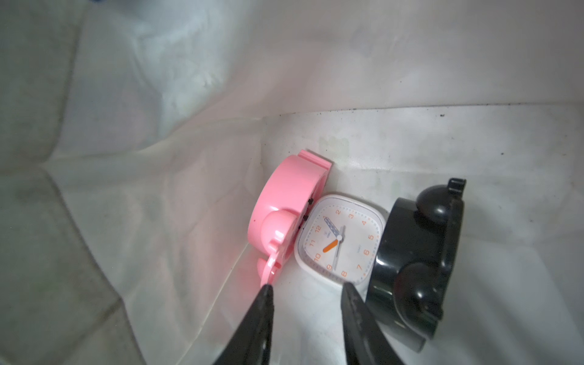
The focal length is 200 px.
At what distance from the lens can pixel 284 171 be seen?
0.20 m

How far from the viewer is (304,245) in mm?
220

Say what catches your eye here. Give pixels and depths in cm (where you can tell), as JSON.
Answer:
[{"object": "white square alarm clock", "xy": [341, 240], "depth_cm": 21.1}, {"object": "pink alarm clock", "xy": [277, 214]}, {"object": "black alarm clock", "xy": [417, 252]}]

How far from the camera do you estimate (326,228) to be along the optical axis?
22.0 cm

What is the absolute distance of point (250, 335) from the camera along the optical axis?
6.7 cm

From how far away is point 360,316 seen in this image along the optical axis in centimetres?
7.6

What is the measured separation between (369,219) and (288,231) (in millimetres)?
86

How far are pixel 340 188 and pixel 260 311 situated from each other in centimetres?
17.6

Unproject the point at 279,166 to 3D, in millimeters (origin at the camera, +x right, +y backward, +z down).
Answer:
(-20, -199, -10)

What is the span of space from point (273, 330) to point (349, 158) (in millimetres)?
182

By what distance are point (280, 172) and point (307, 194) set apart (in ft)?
0.10

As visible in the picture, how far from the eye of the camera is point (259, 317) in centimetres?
7.4

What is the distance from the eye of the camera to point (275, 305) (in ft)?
0.68

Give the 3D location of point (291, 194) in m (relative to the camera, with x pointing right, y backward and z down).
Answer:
(-0.008, -0.191, 0.014)

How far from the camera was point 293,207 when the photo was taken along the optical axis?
18.9 centimetres
